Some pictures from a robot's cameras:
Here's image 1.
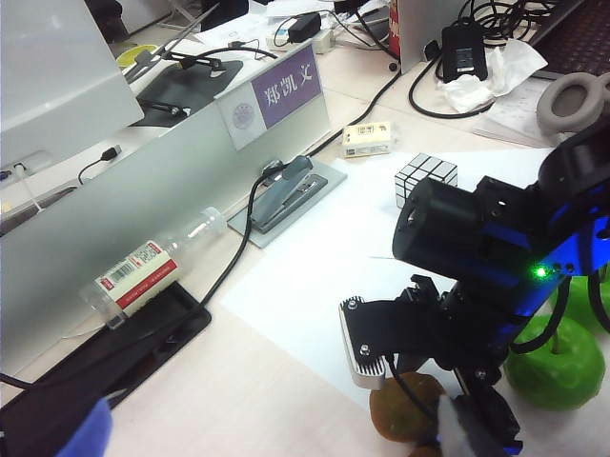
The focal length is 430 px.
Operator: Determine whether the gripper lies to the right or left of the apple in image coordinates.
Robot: Left.
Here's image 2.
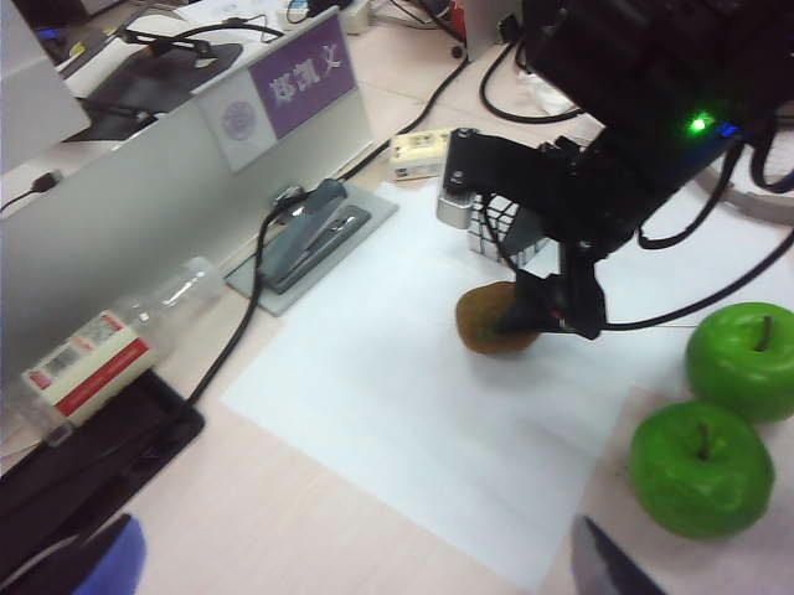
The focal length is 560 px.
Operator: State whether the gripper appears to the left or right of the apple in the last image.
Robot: Left.
